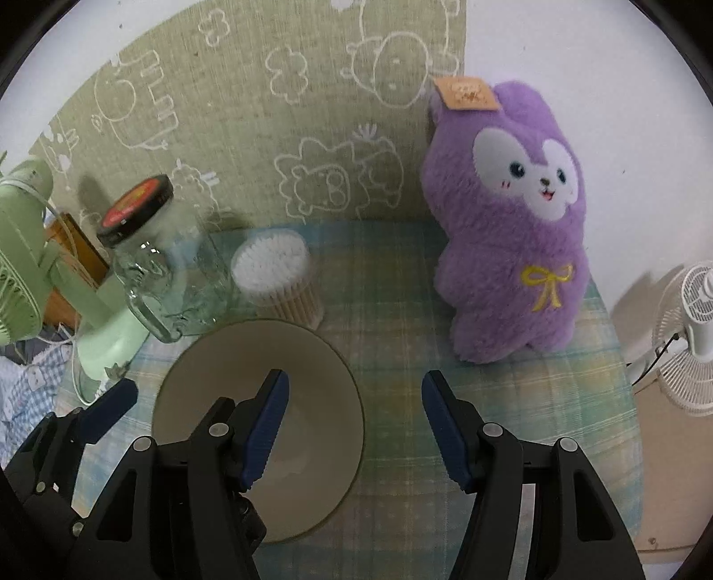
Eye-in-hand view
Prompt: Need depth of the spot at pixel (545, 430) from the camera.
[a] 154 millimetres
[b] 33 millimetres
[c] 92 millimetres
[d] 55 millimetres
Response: a

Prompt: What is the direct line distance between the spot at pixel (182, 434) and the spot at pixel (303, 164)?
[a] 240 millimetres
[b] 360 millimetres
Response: a

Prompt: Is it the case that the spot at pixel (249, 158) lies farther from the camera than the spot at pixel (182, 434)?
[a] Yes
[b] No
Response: a

